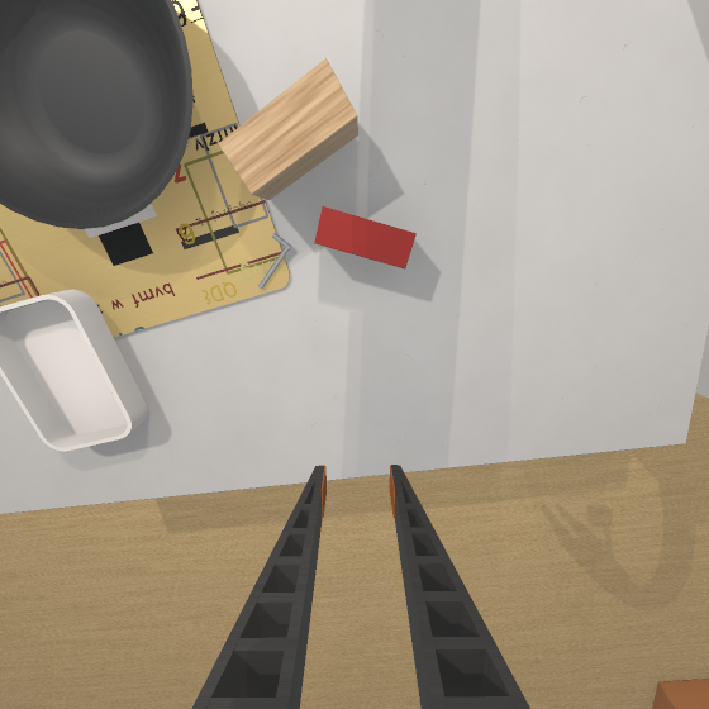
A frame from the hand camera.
- how far away is the bowl seen at (90,108) from the camera in this shot
(in inches) Digits only.
= 8.9
- Roughly how far is the surface at (394,579) from the hex key seen at (277,261) in the actual scene in inches? Digits only.
= 68.7
- Estimate the camera's range to the block seen at (363,237). (in inches) Digits only.
= 8.8
- the hex key seen at (277,261) or the surface at (623,441) nearer to camera
= hex key seen at (277,261)
- Estimate how far the tray seen at (67,371) lies from the block seen at (363,237) in the physical scene. (in inches) Digits only.
= 10.3
- What is the depth value of the surface at (207,137) in inches? Digits only.
= 9.3
- How far is the surface at (358,218) away from the bowl seen at (90,108) in inches? Digits only.
= 7.3
